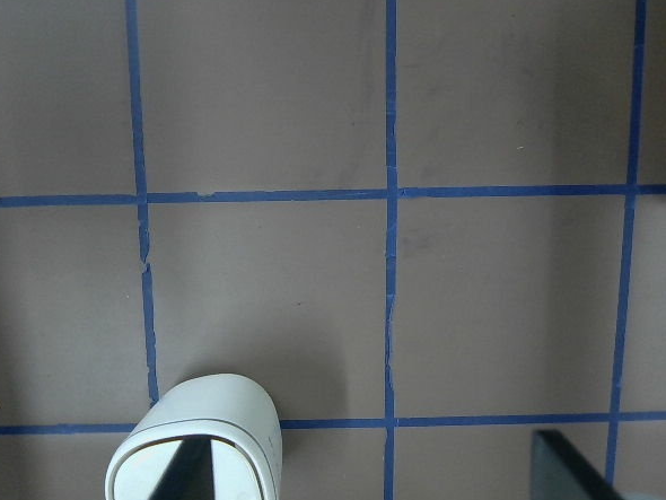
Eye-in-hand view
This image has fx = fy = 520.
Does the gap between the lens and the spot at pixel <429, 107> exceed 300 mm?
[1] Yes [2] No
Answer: 1
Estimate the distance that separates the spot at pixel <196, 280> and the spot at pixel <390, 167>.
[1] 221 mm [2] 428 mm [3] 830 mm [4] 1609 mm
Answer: 1
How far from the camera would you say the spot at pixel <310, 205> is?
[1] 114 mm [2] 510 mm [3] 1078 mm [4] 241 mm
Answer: 2
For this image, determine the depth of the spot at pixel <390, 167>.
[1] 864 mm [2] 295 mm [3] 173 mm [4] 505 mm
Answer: 4
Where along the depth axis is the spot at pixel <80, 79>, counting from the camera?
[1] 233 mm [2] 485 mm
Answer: 2
